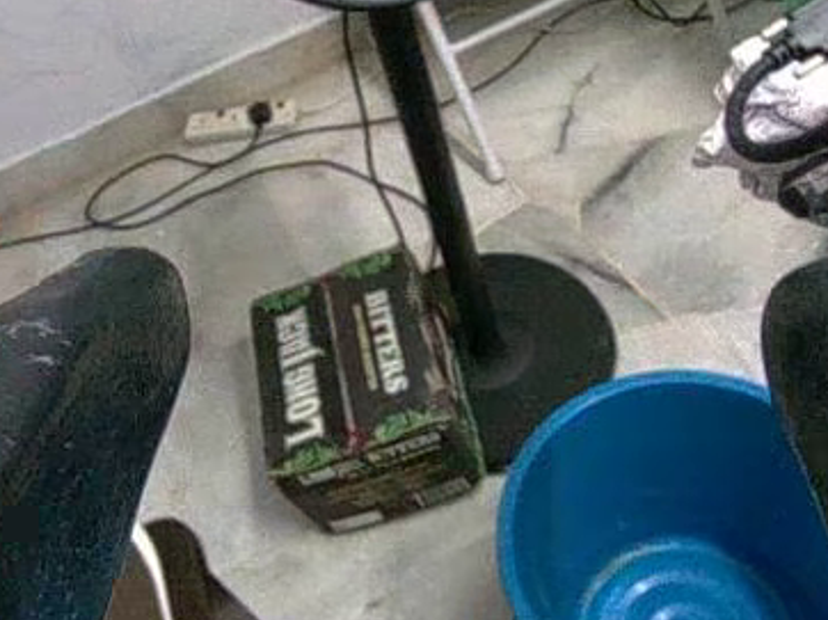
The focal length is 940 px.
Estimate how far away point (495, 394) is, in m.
1.020
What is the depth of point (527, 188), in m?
1.225
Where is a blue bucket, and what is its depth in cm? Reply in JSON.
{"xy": [671, 575], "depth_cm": 86.9}
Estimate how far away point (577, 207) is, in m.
1.187
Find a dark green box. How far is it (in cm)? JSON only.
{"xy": [371, 442], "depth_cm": 87.4}
